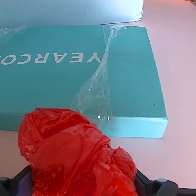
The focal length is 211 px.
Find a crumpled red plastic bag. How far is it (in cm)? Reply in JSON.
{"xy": [76, 160], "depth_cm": 11.0}
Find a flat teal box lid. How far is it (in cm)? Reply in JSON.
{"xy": [65, 83], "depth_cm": 23.9}
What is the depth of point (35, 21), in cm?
35.5
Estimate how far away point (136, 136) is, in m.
0.22
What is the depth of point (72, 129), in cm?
12.3
